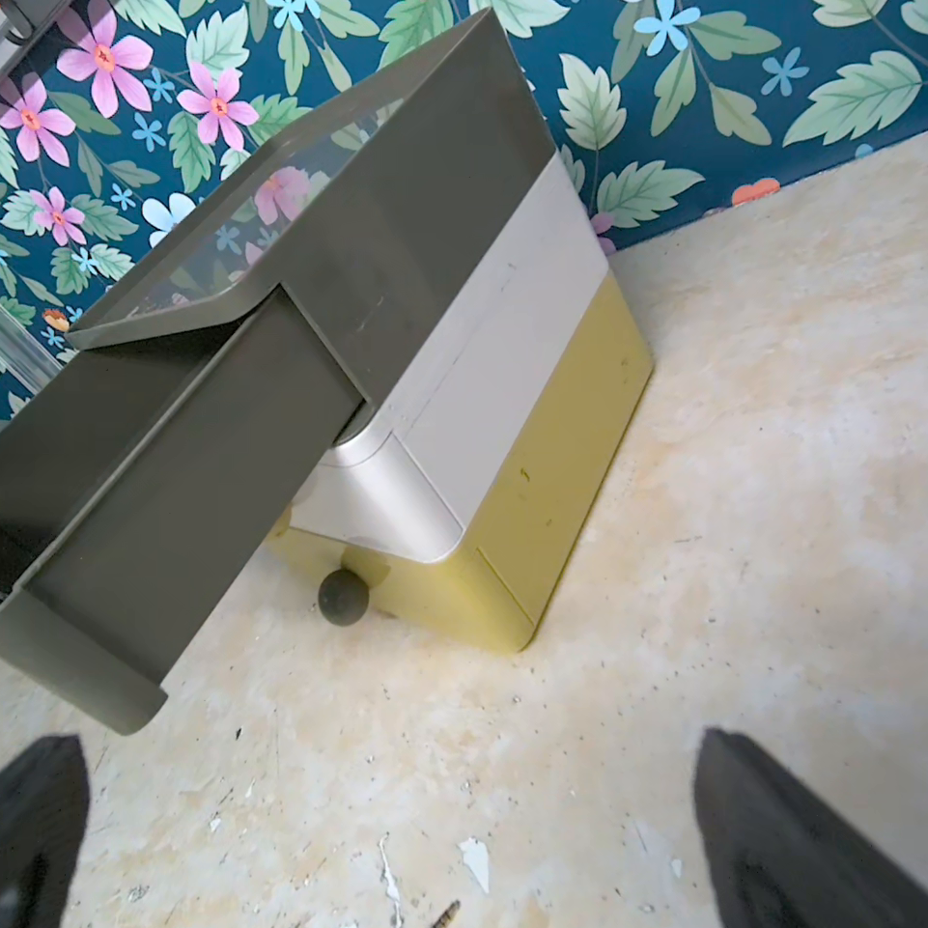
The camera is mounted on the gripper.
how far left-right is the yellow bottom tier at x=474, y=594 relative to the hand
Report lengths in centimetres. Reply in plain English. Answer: Relative to the jaws, the side-to-side position of the yellow bottom tier at x=474, y=594 is 4.4cm to the right.
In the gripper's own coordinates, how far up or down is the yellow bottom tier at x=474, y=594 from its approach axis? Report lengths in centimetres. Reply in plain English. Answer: The gripper's vertical error to the yellow bottom tier at x=474, y=594, expressed in its own frame, is 11.6cm down.
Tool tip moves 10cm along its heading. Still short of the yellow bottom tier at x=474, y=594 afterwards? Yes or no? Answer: Yes
